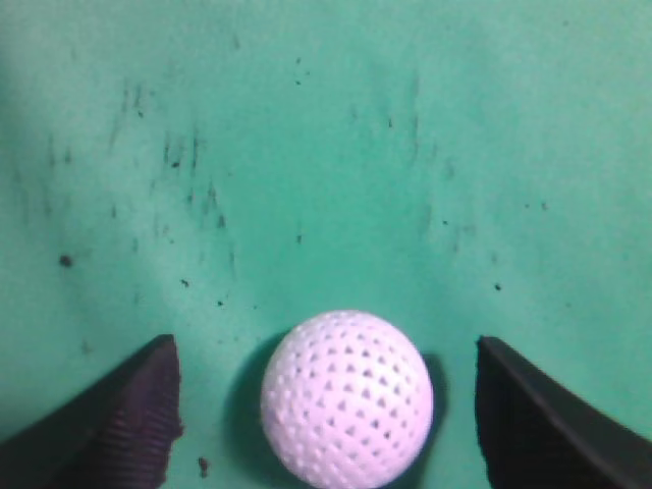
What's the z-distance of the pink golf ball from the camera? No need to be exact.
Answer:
101 mm
